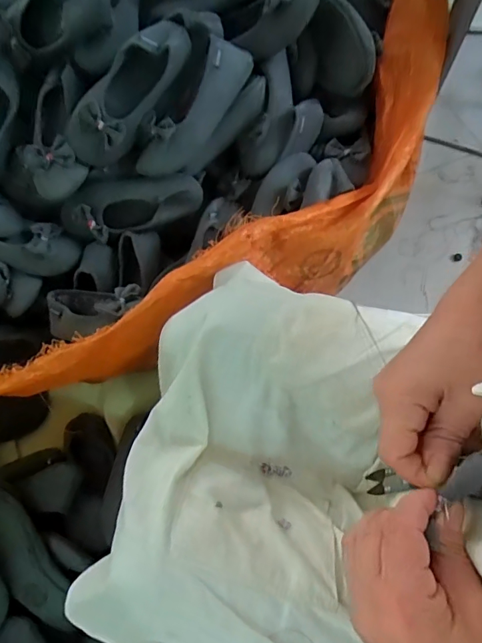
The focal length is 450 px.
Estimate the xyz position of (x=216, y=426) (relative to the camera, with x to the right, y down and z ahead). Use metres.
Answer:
(-0.026, 0.111, 0.480)

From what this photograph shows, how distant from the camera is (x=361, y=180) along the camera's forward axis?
0.74 meters

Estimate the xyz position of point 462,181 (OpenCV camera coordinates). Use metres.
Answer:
(0.526, -0.333, 1.079)

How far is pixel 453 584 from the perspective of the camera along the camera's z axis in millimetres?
249

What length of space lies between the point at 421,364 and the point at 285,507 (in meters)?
0.23

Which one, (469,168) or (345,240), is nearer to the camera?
(345,240)

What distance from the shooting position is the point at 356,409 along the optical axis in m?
0.44

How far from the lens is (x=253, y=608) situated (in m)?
0.37

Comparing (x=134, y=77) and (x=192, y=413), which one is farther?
(x=134, y=77)

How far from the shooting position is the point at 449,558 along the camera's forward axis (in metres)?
0.26

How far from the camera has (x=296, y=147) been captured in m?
0.75

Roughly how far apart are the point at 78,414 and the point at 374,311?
63.1 centimetres

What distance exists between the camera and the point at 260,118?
74.9 centimetres

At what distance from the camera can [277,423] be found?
0.47 metres

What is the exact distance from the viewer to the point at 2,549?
64.9 centimetres

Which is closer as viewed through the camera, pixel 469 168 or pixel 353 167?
pixel 353 167

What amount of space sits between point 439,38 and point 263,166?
1.198 feet

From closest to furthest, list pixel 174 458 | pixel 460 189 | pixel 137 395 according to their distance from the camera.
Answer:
pixel 174 458 → pixel 137 395 → pixel 460 189

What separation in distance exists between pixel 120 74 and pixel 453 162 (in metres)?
0.78

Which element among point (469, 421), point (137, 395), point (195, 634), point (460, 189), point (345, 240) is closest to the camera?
point (469, 421)

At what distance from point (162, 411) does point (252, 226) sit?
26.3cm

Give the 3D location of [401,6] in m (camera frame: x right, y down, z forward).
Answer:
(0.274, -0.537, 0.775)

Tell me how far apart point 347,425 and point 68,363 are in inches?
13.52
